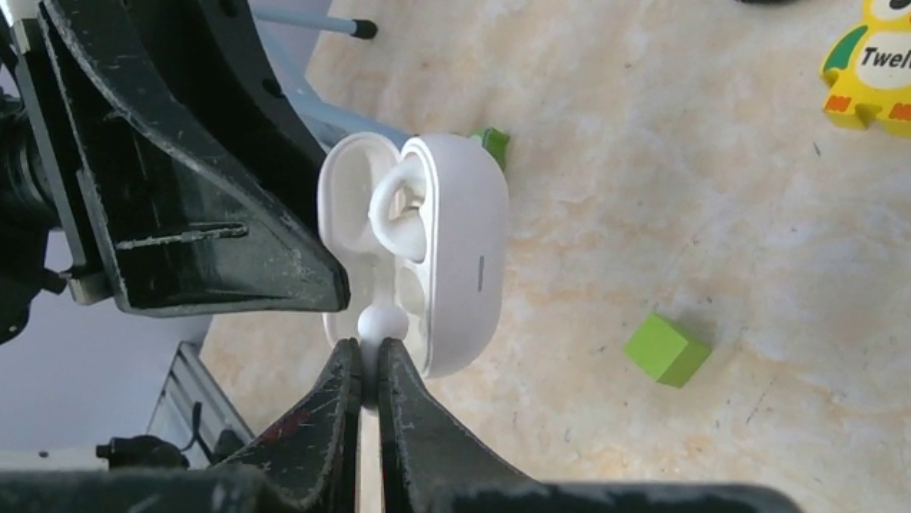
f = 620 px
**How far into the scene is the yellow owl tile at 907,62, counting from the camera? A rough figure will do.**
The camera sees the yellow owl tile at 907,62 at a depth of 25 cm.

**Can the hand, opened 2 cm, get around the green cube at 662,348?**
No.

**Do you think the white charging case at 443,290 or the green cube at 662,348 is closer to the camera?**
For the white charging case at 443,290 versus the green cube at 662,348, closer to the camera is the white charging case.

